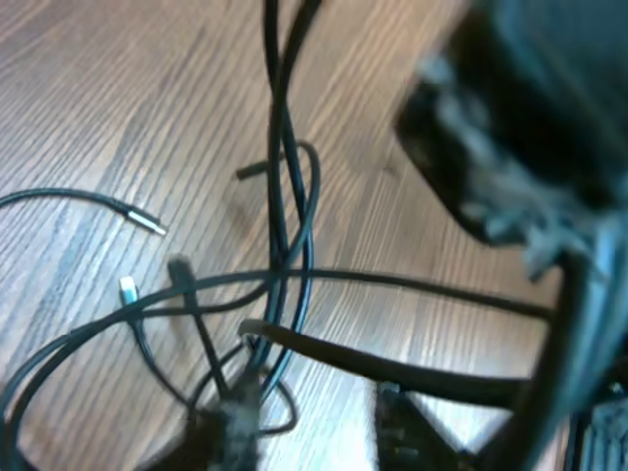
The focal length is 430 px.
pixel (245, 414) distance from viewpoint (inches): 3
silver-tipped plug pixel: (148, 223)
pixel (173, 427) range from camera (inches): 11
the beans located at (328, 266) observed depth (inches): Can't see any beans
